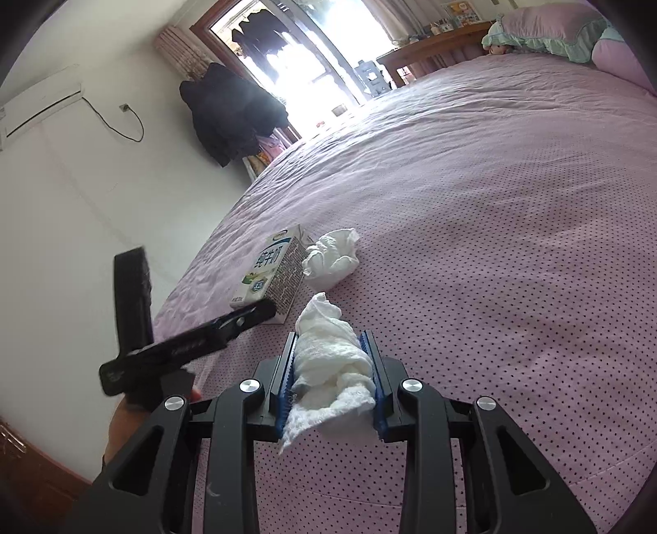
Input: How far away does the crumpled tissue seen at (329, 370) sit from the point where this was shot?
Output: 9.3cm.
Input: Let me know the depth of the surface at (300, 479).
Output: 12.3cm.
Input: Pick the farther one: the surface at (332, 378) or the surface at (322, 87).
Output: The surface at (322, 87).
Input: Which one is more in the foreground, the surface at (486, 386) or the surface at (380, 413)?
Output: The surface at (380, 413).
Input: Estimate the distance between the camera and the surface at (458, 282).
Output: 15.8cm.
